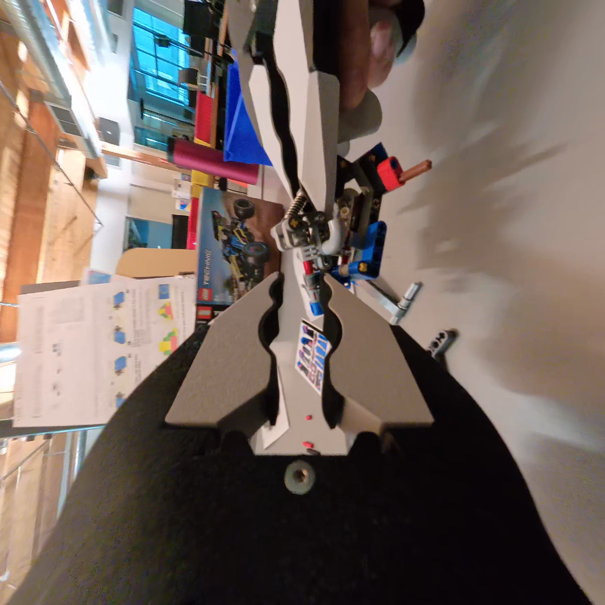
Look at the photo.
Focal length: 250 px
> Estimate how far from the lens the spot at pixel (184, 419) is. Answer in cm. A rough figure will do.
Roughly 6 cm.
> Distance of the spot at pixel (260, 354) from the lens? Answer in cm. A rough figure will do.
Depth: 8 cm.
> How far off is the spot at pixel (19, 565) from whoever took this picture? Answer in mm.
It's about 4379 mm away.
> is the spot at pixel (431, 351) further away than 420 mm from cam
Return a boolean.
False
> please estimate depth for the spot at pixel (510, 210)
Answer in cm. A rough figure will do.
Around 14 cm.
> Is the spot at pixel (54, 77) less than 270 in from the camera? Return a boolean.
True
